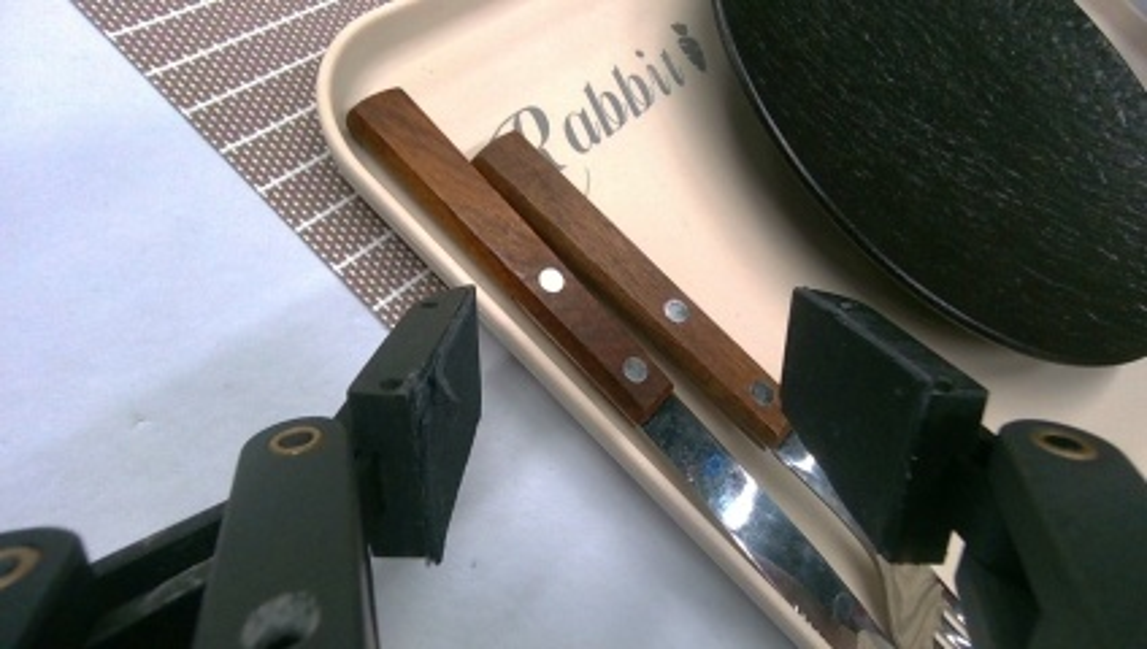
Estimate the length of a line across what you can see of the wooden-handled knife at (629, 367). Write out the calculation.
True size ≈ 1.2 cm
Opposite edges: (604, 391), (644, 354)
Size in pixels = √((644 - 604)² + (391 - 354)²) = 54 px
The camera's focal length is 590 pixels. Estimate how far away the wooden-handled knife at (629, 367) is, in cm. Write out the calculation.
Distance = focal length · true size / size in pixels = 590 · 1.2 / 54 = 13.1 cm
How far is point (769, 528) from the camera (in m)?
0.14
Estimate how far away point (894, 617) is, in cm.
14.3
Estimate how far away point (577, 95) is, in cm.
17.2
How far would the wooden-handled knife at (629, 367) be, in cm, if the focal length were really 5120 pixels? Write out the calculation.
Distance = focal length · true size / size in pixels = 5120 · 1.2 / 54 = 113.8 cm
